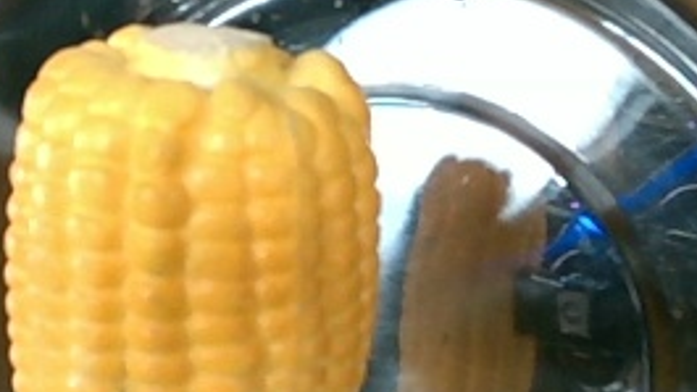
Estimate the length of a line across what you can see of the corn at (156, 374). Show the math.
Physical span ~ 4.3 cm
Opposite edges: (14, 374), (364, 374)
Span in the image = 364 - 14 = 350 px
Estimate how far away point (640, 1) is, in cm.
17.0
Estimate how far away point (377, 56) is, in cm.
24.3
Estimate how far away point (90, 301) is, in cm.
11.5
